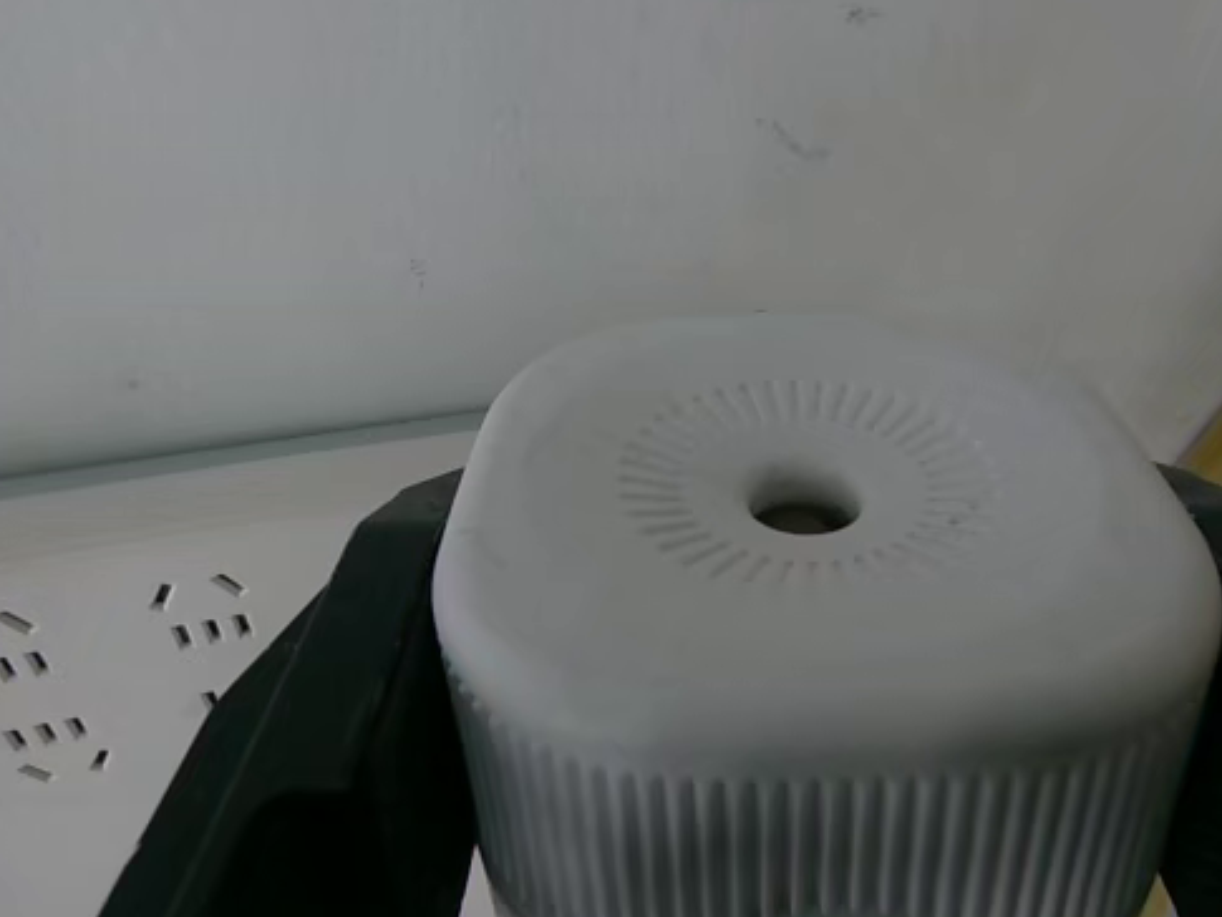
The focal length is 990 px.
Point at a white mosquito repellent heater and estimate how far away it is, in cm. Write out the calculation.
Location: (830, 613)
Endpoints: (444, 649), (1215, 649)
Span in the image = 1215 - 444 = 771 px
True span ≈ 5.1 cm
Depth = focal length × true span / span in the image = 990 × 5.1 / 771 = 6.5 cm
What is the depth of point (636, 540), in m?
0.070
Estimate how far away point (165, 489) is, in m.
0.182
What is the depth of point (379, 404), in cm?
19.8
